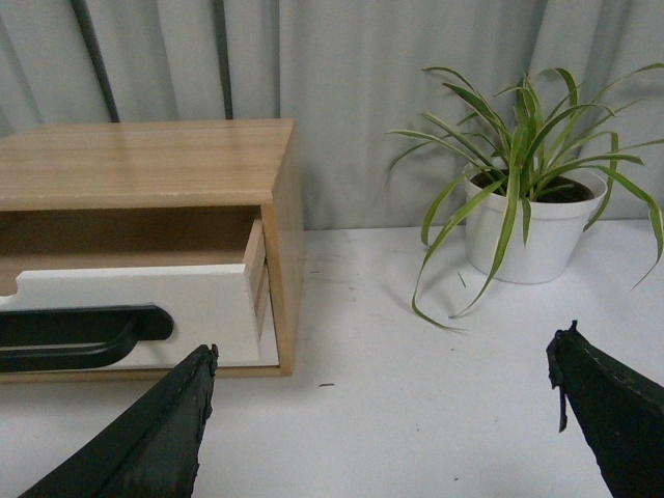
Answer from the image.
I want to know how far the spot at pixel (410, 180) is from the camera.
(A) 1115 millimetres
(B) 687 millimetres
B
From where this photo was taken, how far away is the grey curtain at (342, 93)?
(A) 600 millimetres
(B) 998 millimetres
A
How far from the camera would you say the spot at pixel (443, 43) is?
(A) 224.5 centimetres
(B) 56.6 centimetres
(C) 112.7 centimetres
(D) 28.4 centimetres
B
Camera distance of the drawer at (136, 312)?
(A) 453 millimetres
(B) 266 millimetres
B
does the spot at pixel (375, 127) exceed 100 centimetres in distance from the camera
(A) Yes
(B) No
B
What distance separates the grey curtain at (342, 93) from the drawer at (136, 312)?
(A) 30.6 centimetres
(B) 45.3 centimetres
B
